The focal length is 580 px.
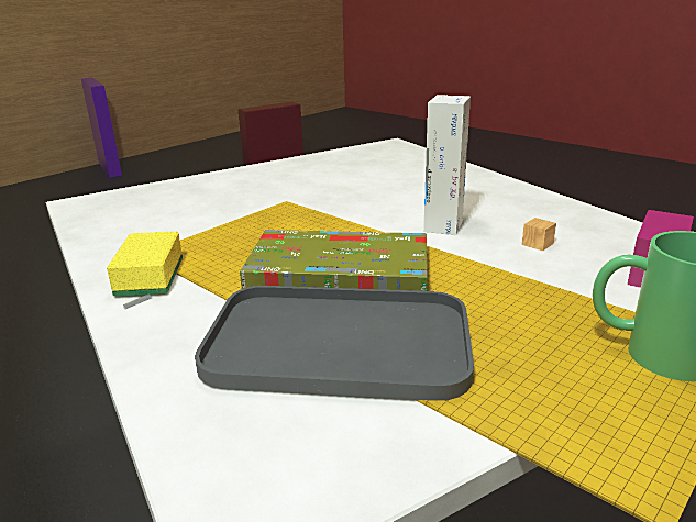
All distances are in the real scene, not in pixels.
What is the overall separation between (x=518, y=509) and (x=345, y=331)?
0.791 meters

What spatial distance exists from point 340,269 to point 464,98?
0.275 metres

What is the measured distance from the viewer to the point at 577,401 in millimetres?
458

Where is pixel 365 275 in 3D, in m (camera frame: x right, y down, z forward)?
(0.018, 0.015, 0.606)

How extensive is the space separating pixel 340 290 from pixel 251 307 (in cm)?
9.3

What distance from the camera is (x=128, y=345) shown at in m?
0.547

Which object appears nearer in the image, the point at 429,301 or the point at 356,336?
the point at 356,336

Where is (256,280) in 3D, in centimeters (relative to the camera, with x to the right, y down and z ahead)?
(-9.8, 2.1, 62.3)

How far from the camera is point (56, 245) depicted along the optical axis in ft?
7.633

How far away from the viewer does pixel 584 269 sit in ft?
2.178

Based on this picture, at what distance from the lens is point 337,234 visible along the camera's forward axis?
2.301 ft

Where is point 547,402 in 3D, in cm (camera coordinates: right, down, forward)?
(15.5, 11.1, 45.8)

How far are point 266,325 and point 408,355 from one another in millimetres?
142

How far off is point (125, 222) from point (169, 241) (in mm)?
201

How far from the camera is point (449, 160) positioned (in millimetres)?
719

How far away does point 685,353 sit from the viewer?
46.7 centimetres

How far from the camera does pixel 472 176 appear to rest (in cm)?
97.8

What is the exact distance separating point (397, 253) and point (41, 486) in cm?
101.2

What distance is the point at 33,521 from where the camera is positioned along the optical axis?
3.711ft
